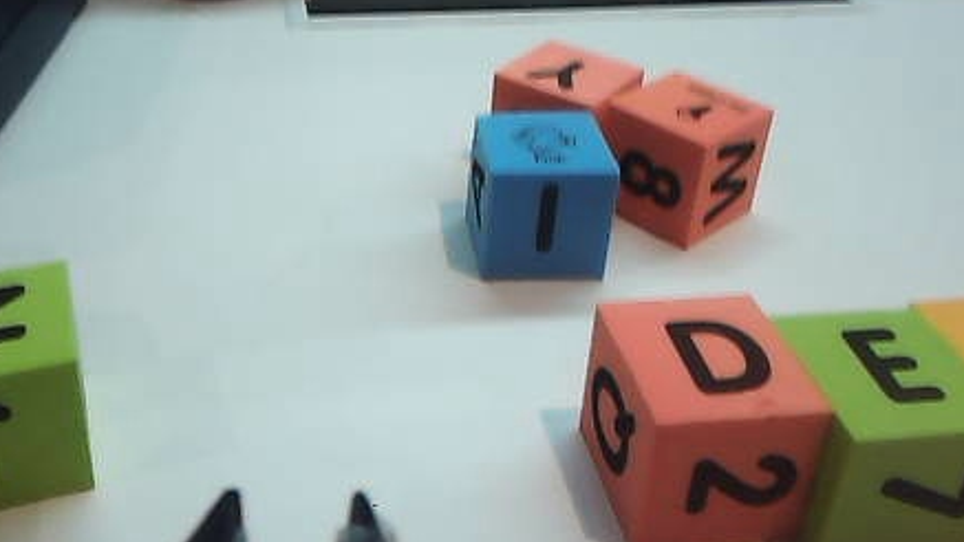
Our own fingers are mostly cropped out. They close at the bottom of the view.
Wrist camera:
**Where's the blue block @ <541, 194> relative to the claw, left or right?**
Confirmed: right.

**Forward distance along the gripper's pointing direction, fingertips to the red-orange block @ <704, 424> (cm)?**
Roughly 13 centimetres.

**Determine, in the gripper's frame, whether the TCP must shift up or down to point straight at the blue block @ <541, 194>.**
To aim directly at the blue block @ <541, 194>, the end effector must shift, in its own frame, down.

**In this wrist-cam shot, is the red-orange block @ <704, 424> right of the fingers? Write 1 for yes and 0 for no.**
1

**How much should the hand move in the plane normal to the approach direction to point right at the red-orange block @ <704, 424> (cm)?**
It's 9 centimetres to the right and 12 centimetres down in the gripper's frame.

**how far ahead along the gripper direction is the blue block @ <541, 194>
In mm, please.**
Close to 259 millimetres.

